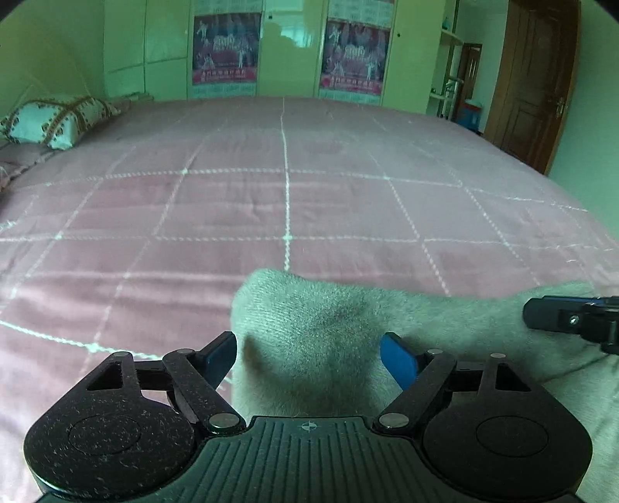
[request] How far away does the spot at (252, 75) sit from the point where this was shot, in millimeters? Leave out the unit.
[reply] 1369
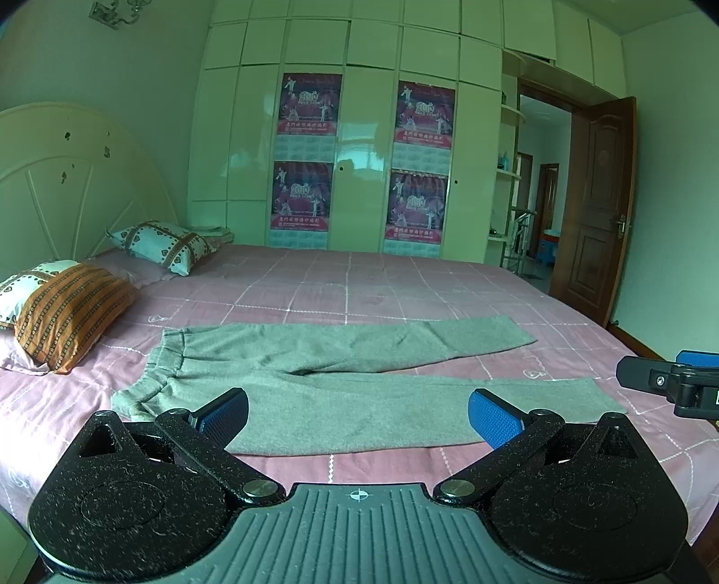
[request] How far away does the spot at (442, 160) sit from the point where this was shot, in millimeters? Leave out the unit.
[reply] 1998
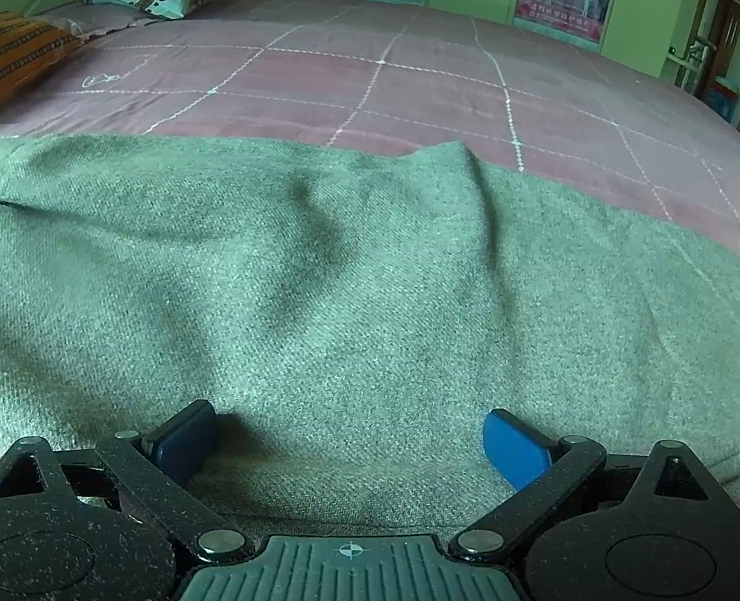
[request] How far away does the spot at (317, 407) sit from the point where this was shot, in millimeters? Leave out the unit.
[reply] 151
